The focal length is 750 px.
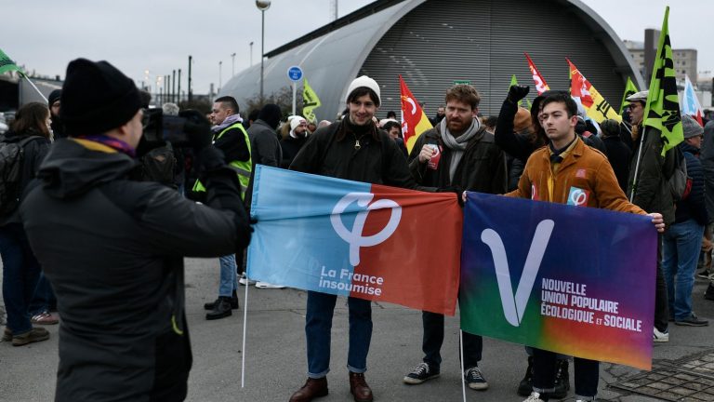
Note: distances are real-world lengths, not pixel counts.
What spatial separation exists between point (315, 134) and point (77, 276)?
3.00 meters

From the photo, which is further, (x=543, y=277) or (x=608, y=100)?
(x=608, y=100)

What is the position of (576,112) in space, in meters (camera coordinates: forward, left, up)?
(4.65, -1.36, 0.55)

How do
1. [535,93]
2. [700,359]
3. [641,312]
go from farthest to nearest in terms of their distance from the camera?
[535,93] → [700,359] → [641,312]

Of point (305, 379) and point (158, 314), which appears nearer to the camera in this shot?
point (158, 314)

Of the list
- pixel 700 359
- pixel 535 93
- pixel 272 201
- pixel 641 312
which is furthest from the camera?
pixel 535 93

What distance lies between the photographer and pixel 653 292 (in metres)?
4.32

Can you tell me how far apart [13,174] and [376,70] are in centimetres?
2854

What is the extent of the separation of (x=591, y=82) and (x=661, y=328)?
31.6 meters

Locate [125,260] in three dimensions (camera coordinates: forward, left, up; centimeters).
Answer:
(239, 74, -19)

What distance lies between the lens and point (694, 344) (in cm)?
675

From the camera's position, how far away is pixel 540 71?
36562 mm

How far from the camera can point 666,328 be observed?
22.6 feet

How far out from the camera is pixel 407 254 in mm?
5090

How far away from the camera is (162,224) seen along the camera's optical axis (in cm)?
237

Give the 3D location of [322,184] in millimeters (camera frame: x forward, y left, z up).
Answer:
(5113, 238, 111)

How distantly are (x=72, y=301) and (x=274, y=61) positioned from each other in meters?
47.9

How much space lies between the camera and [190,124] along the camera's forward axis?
2.66 meters

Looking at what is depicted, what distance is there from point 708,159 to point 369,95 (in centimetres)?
548

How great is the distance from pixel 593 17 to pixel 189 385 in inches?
1343

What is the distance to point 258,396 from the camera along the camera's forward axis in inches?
206

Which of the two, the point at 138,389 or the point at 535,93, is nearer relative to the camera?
the point at 138,389

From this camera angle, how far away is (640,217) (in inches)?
171
